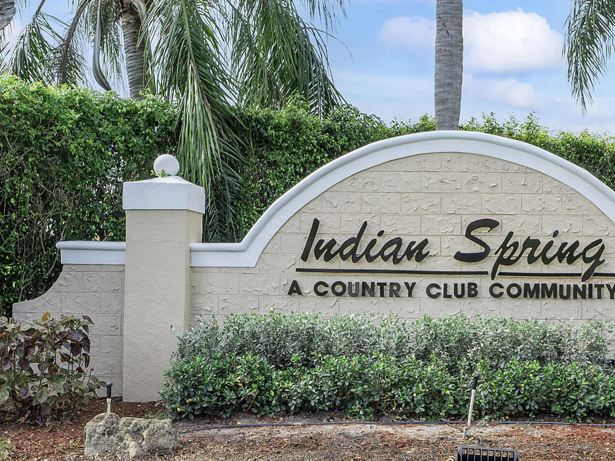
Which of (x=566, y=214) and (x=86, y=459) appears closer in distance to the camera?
(x=86, y=459)

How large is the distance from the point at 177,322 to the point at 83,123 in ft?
8.97

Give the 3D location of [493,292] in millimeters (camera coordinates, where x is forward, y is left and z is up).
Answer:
(8214, -1961, -661)

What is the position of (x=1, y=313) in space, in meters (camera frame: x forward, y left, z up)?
(8.36, 2.88, -0.81)

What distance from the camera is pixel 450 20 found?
462 inches

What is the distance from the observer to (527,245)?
320 inches

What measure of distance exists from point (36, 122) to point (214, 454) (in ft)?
15.9

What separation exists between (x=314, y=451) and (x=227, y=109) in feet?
17.6

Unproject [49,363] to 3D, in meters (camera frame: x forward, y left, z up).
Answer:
(7.74, 2.27, -1.22)

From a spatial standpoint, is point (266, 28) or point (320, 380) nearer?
point (320, 380)

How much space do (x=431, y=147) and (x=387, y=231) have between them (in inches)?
39.4

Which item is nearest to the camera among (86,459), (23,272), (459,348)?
(86,459)

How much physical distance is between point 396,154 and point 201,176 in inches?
97.2

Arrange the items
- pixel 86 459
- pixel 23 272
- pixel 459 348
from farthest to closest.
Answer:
pixel 23 272, pixel 459 348, pixel 86 459

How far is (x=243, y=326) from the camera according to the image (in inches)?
316

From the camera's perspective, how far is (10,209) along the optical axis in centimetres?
951

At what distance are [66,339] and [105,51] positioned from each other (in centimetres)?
859

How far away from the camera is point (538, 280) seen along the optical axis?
8.12 m

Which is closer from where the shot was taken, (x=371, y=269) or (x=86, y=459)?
(x=86, y=459)

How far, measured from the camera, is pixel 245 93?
40.3ft

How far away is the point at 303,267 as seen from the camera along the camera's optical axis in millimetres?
8543

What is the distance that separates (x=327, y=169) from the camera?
850 cm

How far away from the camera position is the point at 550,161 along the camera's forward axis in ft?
26.6
